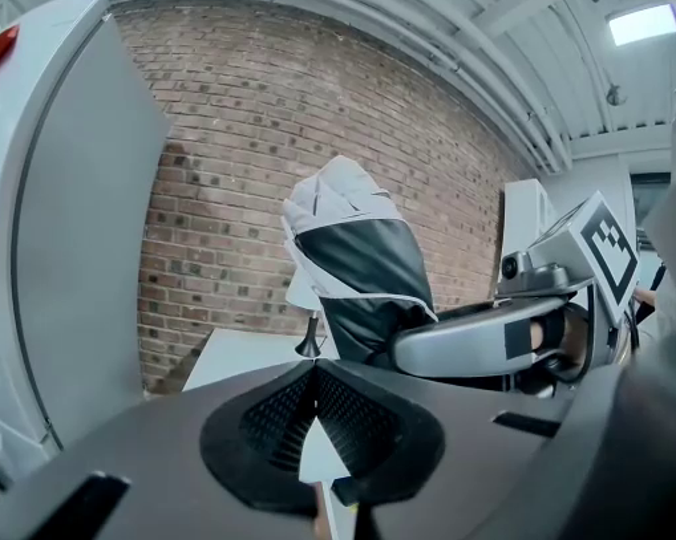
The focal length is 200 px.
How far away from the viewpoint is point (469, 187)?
1.189m

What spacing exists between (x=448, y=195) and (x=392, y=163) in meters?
0.432

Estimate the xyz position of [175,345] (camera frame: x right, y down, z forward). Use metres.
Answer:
(-0.651, 0.318, 0.634)

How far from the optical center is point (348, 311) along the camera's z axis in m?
0.116

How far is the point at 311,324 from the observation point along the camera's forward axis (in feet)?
2.312

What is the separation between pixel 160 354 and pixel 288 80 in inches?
52.80

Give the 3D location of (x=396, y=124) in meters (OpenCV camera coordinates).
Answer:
(0.329, -0.767, 0.919)

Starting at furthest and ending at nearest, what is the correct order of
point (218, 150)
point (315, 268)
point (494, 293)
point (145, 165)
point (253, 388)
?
point (494, 293)
point (218, 150)
point (145, 165)
point (315, 268)
point (253, 388)

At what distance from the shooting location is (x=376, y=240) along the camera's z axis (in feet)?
0.380

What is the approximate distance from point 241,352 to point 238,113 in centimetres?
93.0

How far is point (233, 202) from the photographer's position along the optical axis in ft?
2.218

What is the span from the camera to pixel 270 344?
70.3 centimetres

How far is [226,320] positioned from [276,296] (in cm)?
22.9

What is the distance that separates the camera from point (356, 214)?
0.381ft

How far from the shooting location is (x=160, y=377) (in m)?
0.608

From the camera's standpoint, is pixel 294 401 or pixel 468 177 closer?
pixel 294 401

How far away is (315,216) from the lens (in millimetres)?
120

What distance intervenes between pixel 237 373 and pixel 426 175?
49.16 inches

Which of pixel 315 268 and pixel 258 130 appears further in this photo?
pixel 258 130

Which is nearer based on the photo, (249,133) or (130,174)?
(130,174)

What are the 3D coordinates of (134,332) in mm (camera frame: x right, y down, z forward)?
(-725, 236, 494)

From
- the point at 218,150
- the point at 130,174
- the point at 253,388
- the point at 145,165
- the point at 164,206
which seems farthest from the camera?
the point at 218,150

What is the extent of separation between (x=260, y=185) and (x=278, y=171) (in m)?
0.090
